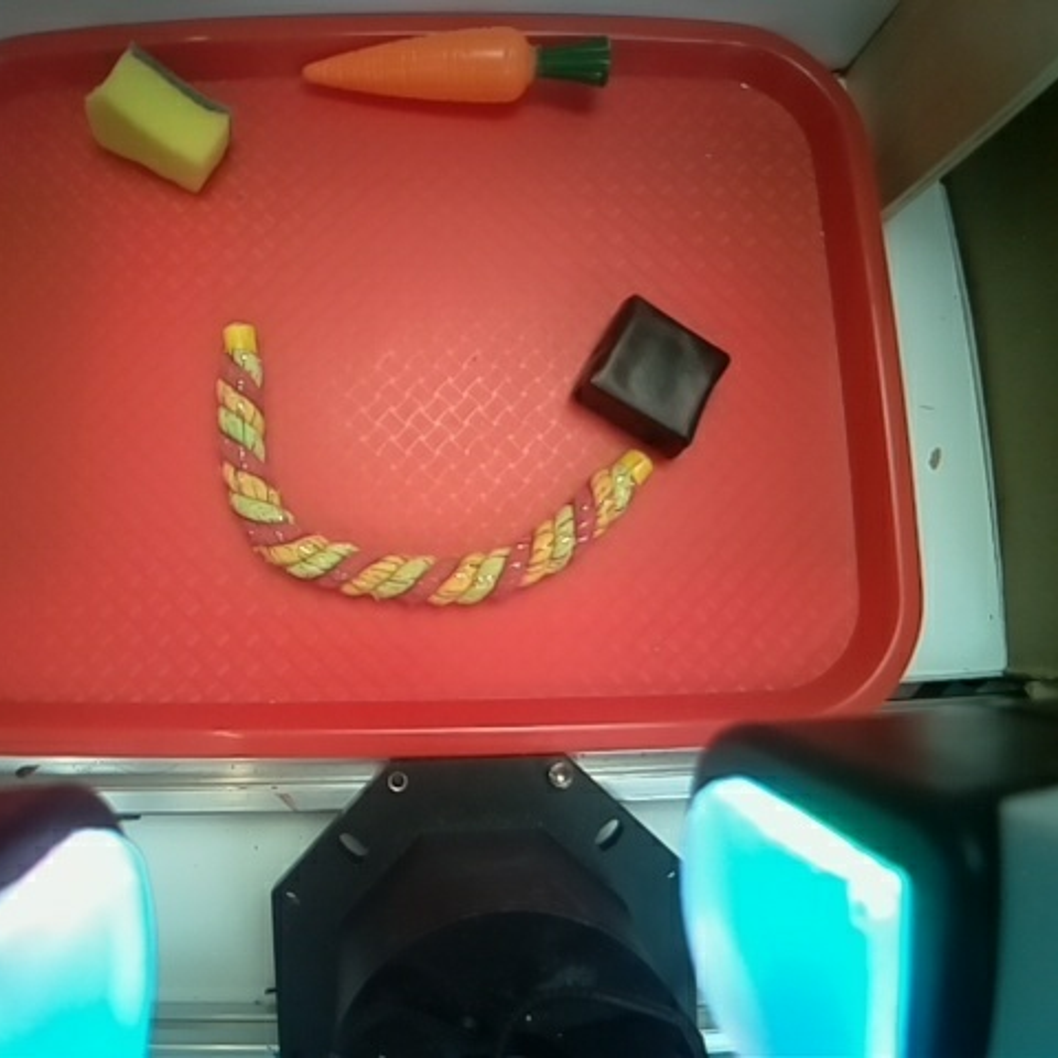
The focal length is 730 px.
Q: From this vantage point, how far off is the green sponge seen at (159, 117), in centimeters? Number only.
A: 26.8
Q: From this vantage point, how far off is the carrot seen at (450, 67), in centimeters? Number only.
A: 28.2
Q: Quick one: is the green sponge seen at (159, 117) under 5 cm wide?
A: Yes
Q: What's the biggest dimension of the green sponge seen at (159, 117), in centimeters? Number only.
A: 5.2
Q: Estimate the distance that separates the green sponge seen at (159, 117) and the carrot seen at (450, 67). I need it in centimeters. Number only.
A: 11.6
